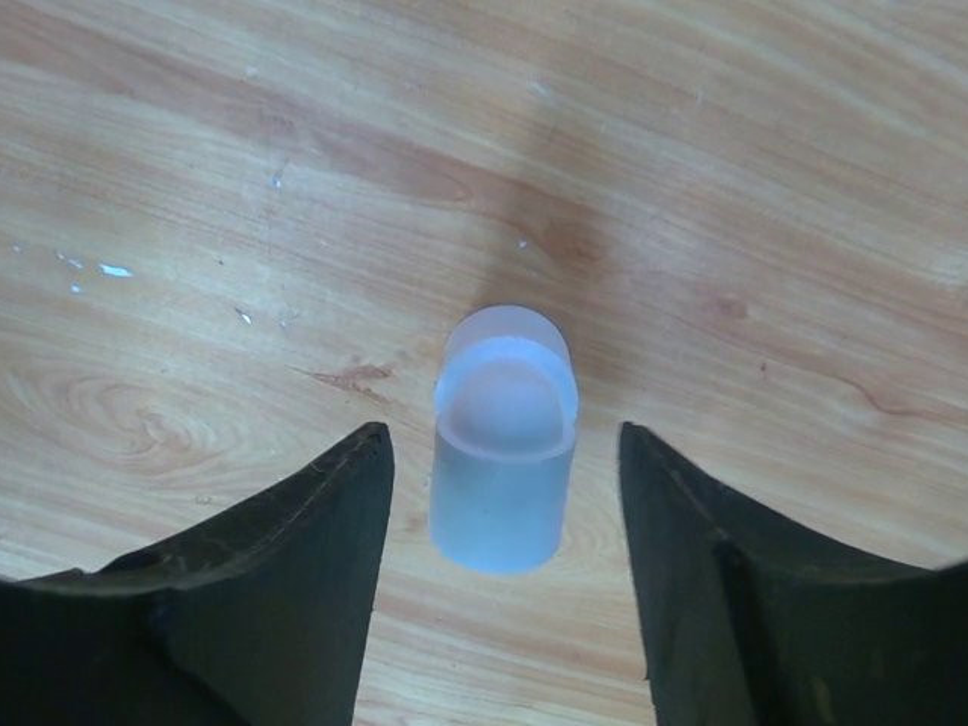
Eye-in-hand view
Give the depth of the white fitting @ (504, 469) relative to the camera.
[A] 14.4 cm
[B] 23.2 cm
A
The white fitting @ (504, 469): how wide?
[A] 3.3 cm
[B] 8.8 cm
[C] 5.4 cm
A
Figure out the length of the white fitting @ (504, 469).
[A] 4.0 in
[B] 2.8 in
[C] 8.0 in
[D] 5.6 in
B
